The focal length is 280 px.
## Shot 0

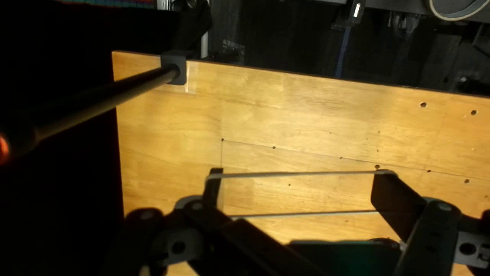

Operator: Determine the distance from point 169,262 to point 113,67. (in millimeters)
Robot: 519
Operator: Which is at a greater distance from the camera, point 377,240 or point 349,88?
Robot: point 377,240
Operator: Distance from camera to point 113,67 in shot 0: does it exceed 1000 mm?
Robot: no
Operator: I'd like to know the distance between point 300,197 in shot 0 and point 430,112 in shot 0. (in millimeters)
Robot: 281
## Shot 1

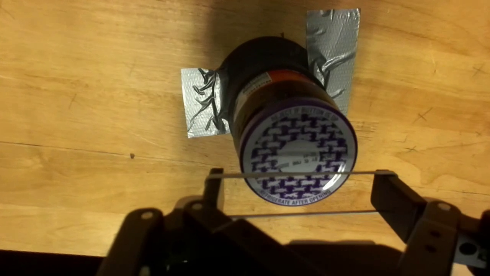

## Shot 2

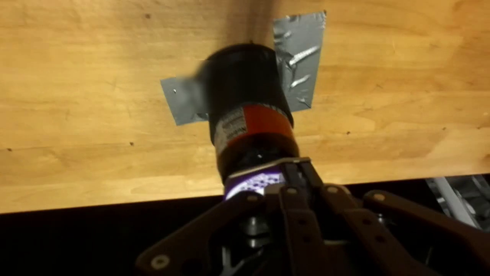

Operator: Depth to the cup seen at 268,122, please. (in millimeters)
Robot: 225
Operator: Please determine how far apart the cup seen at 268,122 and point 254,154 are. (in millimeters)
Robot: 33
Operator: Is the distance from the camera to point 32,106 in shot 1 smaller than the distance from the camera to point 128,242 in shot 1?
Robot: no
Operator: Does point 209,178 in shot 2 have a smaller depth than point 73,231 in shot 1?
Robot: no
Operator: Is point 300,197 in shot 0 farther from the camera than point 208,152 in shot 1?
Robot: yes
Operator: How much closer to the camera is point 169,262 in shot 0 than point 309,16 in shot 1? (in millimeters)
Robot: 138
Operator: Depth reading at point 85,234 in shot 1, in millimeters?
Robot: 344
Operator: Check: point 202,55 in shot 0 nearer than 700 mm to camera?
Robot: no
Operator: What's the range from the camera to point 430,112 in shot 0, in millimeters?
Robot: 483
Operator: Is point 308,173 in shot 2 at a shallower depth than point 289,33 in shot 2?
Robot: yes
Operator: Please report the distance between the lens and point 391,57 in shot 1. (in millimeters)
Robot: 270
